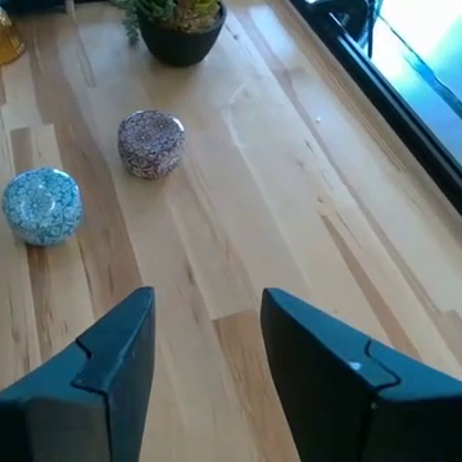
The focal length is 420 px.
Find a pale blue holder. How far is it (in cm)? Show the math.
Location: (41, 194)
Opposite edges: (3, 207), (81, 207)
Size in pixels = 81 - 3 = 78 px
Actual size ≈ 6.1 cm
Distance = focal length * actual size / size in pixels = 420 * 6.1 / 78 = 32.8 cm
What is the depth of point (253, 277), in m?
0.357
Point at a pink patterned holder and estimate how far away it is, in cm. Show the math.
Location: (152, 132)
Opposite edges: (151, 111), (151, 179)
Size in pixels = 179 - 111 = 68 px
Actual size ≈ 6.6 cm
Distance = focal length * actual size / size in pixels = 420 * 6.6 / 68 = 40.8 cm
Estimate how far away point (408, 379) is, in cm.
6.1
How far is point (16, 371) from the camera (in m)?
0.302
